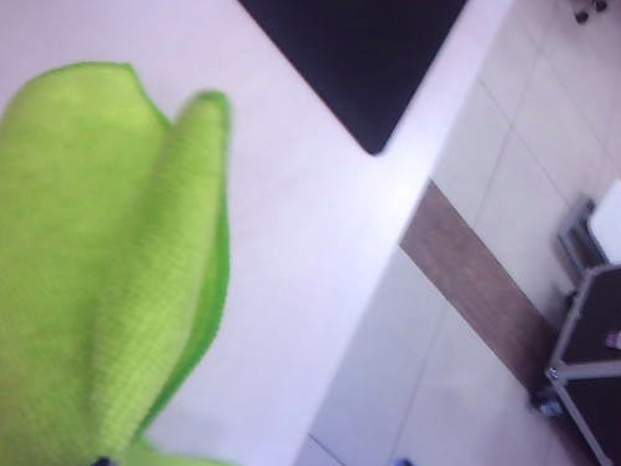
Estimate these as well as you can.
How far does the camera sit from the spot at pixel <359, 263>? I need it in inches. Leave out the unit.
15.5
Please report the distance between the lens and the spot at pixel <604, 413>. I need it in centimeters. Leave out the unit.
179.4
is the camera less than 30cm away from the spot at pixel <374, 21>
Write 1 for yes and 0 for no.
0
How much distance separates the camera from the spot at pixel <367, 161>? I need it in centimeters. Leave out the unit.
42.7
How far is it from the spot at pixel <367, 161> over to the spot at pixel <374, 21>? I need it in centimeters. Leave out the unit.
13.3
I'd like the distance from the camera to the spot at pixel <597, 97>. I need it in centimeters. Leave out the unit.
302.1
